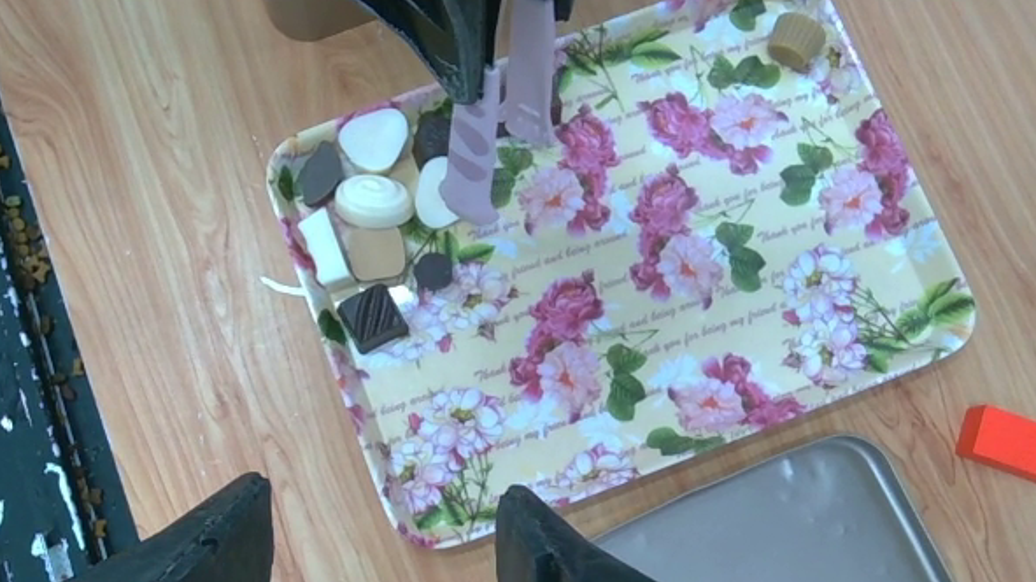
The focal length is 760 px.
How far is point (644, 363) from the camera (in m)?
0.363
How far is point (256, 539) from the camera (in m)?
0.134
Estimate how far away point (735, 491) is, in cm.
35.7
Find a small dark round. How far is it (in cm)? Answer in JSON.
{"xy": [432, 269], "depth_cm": 36.3}
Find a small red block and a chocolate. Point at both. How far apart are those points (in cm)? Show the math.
Small red block: at (1010, 442), depth ≈ 34.8 cm
Chocolate: at (370, 311), depth ≈ 35.6 cm
Gap in the image plane ≈ 30.6 cm
Depth gap = 35.6 − 34.8 = 0.8 cm
Straight-line distance = √(gap in the image plane² + depth gap²) = √(30.6² + 0.8²) = 30.6 cm
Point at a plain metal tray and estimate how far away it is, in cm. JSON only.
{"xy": [798, 535], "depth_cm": 35.4}
